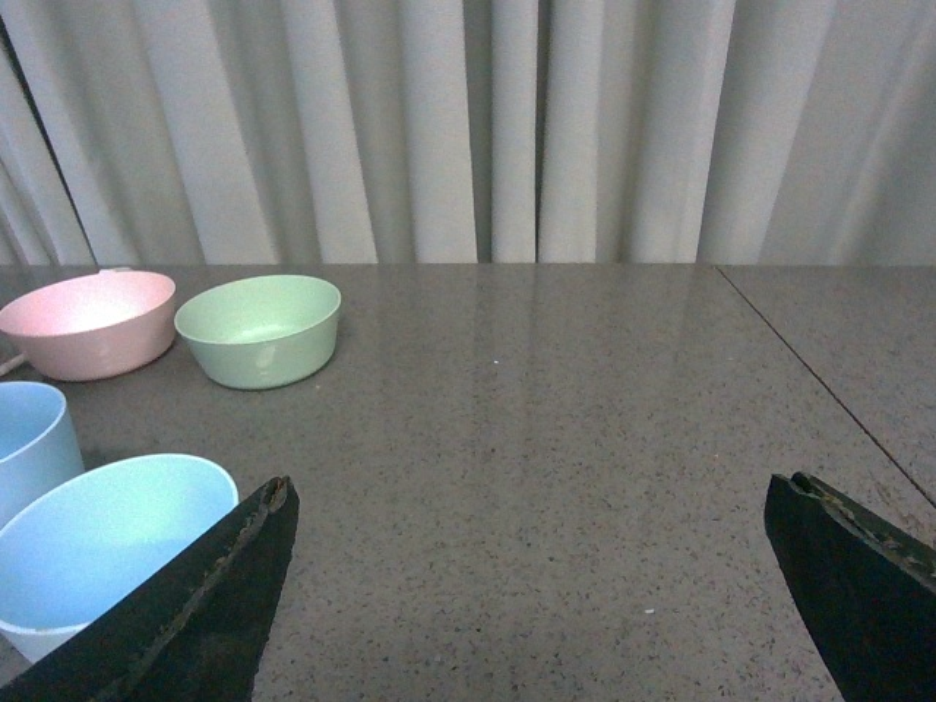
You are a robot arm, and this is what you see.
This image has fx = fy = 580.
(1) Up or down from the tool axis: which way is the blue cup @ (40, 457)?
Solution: down
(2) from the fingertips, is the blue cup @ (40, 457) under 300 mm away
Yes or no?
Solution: yes
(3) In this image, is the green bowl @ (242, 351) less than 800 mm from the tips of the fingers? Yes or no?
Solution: yes
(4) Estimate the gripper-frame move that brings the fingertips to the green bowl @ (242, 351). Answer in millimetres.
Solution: left 159 mm, down 119 mm and forward 258 mm
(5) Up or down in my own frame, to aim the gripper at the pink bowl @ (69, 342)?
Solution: down
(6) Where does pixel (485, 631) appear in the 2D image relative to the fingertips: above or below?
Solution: below
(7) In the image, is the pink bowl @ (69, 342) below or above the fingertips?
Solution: above
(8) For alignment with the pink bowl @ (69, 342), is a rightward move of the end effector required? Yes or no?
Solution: no
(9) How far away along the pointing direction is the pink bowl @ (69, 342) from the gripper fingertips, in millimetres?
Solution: 274 mm
